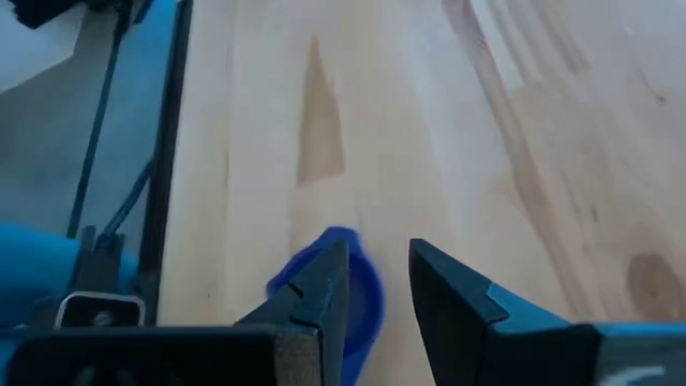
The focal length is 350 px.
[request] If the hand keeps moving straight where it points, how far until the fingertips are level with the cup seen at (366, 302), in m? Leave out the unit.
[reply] 0.030
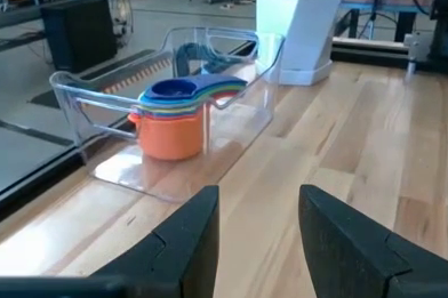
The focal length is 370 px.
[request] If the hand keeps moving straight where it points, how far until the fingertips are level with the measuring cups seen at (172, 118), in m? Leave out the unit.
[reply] 0.266
